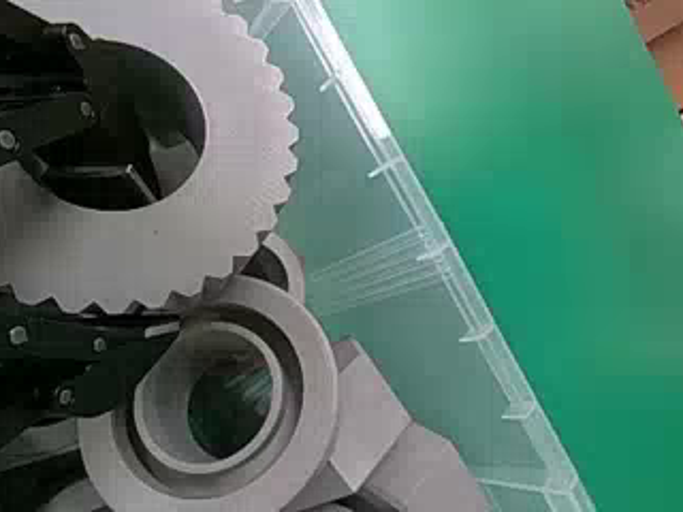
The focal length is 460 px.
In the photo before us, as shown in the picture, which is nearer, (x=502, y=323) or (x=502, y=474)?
(x=502, y=474)

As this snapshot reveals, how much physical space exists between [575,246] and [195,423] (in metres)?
0.469

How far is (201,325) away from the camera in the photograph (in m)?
0.189

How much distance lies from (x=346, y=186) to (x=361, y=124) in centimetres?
3.6

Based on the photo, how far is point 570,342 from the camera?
0.493 m

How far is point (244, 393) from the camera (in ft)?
0.922

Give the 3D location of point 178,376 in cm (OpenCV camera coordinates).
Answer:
(-7.2, 5.3, 20.6)

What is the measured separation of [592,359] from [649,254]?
23.3cm

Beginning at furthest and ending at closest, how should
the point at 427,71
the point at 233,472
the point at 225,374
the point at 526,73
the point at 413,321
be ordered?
1. the point at 526,73
2. the point at 427,71
3. the point at 225,374
4. the point at 413,321
5. the point at 233,472

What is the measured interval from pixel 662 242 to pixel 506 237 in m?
0.356

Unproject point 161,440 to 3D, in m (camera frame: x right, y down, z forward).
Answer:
(-0.069, 0.071, 0.180)

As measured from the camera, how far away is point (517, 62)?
0.557 metres

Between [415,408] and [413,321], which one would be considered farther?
[415,408]

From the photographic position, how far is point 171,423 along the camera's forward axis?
0.200 meters

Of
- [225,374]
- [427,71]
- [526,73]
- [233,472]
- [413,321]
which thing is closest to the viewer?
[233,472]

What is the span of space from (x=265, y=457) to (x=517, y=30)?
593 millimetres

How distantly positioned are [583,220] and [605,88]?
244 mm

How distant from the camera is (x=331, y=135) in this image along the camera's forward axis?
0.766ft

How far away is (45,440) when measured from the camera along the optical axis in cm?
19.6

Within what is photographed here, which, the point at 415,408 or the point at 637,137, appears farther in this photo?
the point at 637,137

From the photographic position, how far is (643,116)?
712mm

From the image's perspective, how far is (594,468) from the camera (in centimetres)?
46.0

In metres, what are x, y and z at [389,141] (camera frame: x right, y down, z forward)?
(0.023, -0.054, 0.219)
